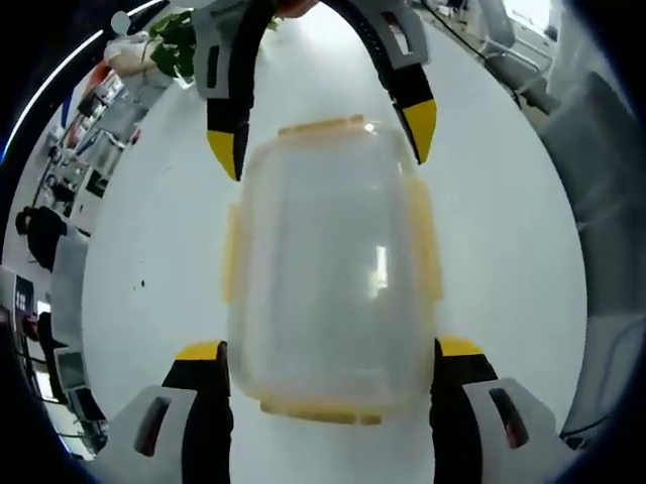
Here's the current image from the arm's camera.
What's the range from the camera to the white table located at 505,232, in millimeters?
146mm.
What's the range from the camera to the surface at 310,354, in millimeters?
156mm.
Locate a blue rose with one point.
I can't tell, because I don't see any blue rose.
